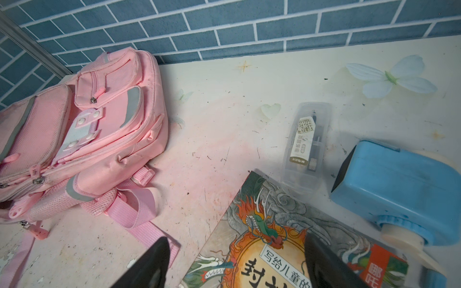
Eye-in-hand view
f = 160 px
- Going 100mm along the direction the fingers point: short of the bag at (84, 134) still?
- Yes.
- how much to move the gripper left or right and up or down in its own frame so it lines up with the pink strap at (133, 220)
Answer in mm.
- Shift 148mm left and 108mm down.
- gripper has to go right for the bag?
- No.
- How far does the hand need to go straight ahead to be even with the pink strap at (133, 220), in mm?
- Something like 112mm.
